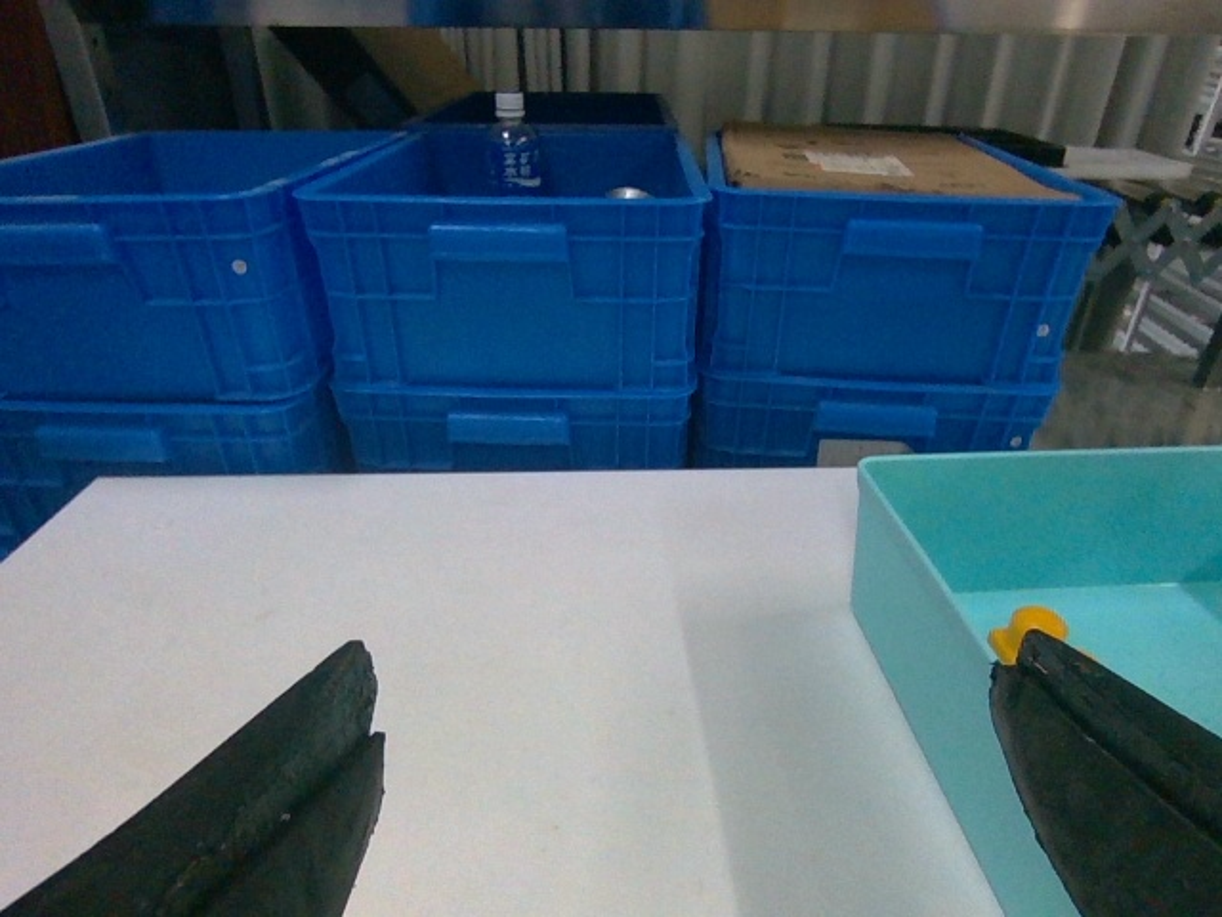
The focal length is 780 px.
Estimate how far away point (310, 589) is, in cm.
51.1
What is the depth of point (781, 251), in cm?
63.1
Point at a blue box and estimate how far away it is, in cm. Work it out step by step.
Pixel: (464, 287)
Edges: (320, 253), (698, 262)
Apparent size = sqrt((698 - 320)^2 + (262 - 253)^2) = 378 px
Real size: about 29.1 cm
Distance from the camera = focal length * real size / apparent size = 780 * 29.1 / 378 = 60.0 cm
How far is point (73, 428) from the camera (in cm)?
62.5
